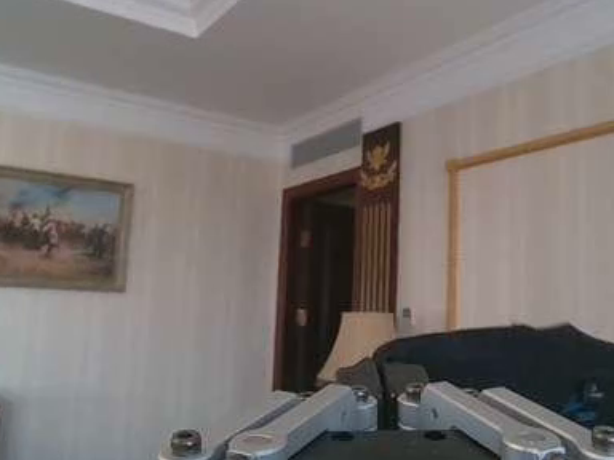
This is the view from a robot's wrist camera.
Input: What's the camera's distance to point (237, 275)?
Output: I'd say 381.4 centimeters.
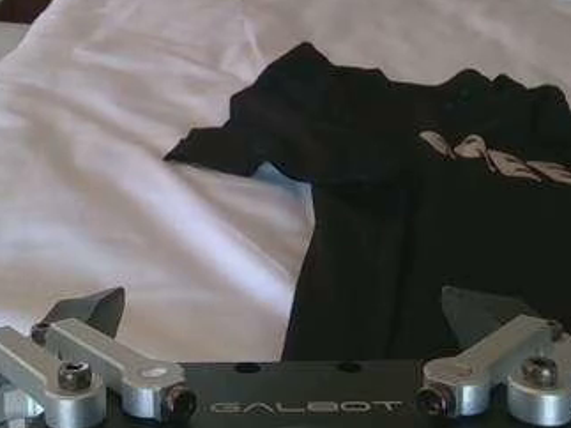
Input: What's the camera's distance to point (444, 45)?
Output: I'd say 96.9 centimeters.
